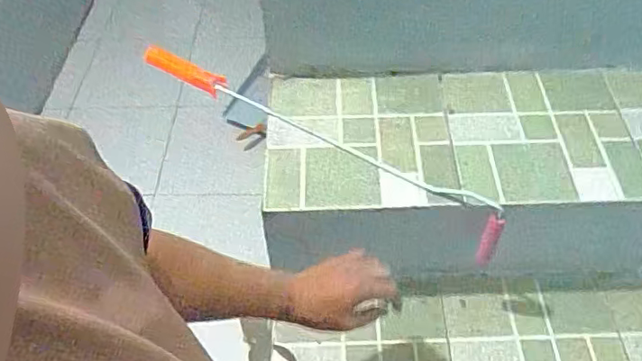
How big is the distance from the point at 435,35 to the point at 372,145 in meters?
0.200

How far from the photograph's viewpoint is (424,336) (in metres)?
0.779

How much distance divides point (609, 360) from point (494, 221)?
1.008ft

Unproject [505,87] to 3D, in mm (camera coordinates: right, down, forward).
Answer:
(270, -136, 756)

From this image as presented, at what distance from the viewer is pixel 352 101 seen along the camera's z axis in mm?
760

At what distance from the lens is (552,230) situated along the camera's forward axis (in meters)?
0.747

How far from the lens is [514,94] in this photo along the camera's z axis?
75.3 centimetres

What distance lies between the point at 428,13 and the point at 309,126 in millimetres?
234

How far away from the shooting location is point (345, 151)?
71.8cm

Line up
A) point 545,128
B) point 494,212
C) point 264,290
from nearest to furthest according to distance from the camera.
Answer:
1. point 264,290
2. point 494,212
3. point 545,128

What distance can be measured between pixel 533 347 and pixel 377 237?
0.299m

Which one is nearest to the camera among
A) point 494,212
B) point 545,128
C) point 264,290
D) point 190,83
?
point 264,290

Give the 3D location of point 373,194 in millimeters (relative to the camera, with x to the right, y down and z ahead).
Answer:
(67, 18, 671)

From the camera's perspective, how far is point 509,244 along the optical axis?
78.8cm

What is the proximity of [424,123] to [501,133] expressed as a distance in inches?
4.25

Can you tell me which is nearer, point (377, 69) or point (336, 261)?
point (336, 261)

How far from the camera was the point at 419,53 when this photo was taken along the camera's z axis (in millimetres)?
798

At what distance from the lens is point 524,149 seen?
71.5 centimetres

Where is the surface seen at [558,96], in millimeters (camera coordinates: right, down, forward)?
(359, -127, 777)

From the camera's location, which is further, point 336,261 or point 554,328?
point 554,328

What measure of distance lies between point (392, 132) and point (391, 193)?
3.81 inches

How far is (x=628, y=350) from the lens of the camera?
0.754m

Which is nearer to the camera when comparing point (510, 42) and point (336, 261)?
point (336, 261)
